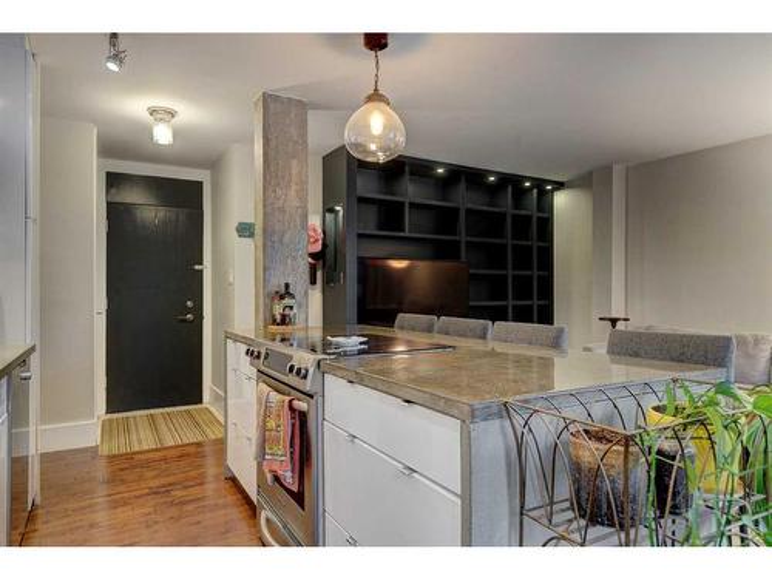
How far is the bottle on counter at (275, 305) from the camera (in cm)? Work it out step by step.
Edge pixels: (275, 290), (275, 325)
Real size ≈ 21.5 cm
Size in the image = 325 - 290 = 35 px
Focal length ≈ 480 px
Depth = focal length * real size / size in the image = 480 * 21.5 / 35 = 294.9 cm
